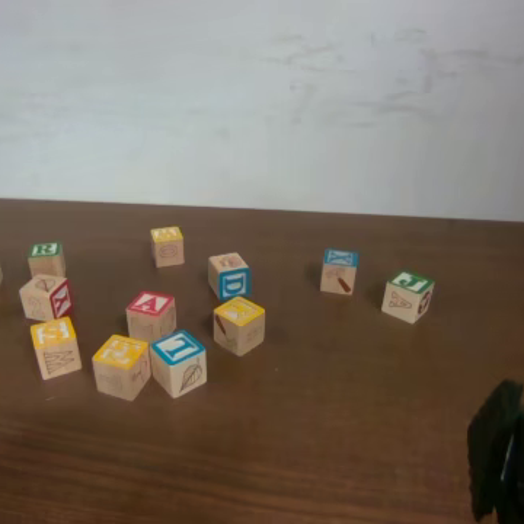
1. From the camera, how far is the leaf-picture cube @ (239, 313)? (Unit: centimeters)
37.5 centimeters
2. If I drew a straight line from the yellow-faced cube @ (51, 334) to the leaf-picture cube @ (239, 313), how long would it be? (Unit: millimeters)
145 millimeters
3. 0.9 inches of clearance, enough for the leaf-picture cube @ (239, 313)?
no
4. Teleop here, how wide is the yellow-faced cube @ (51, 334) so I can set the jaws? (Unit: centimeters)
2.9 centimeters
